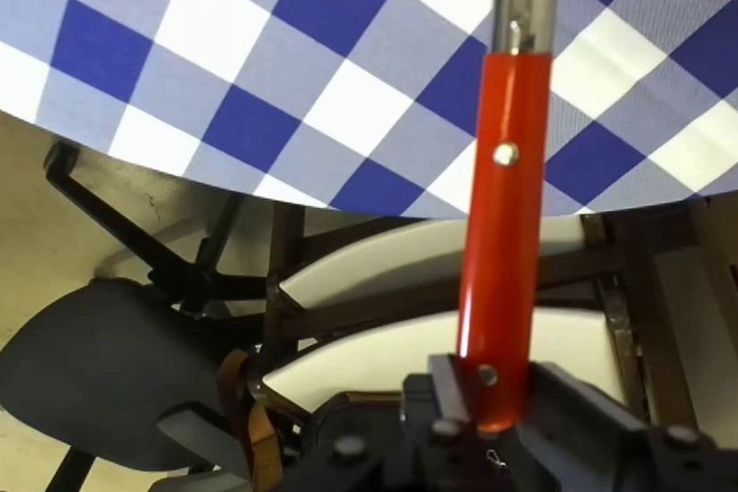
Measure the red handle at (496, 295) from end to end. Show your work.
Real size ≈ 8.8 cm
Edge pixels: (486, 431), (516, 54)
Size in the image = √((516 - 486)² + (431 - 54)²) = 378 px
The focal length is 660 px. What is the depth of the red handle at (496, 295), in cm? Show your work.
Depth = focal length × real size / size in the image = 660 × 8.8 / 378 = 15.4 cm
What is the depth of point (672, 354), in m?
0.75
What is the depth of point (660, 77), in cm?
32.3
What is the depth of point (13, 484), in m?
2.79
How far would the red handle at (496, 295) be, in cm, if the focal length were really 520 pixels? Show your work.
Depth = focal length × real size / size in the image = 520 × 8.8 / 378 = 12.1 cm
